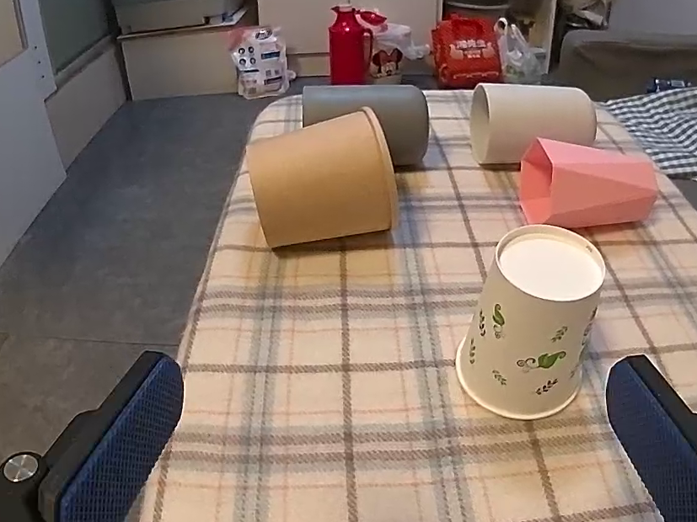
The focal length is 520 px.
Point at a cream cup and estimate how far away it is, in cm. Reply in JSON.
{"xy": [530, 123], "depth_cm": 41.7}
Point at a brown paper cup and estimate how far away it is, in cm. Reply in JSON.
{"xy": [324, 178], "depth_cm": 32.3}
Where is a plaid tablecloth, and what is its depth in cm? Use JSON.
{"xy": [379, 476], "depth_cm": 22.4}
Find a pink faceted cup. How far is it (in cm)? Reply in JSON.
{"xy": [586, 181], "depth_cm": 34.8}
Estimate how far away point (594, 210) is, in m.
0.36
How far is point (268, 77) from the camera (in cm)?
186.3
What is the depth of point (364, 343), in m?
0.29
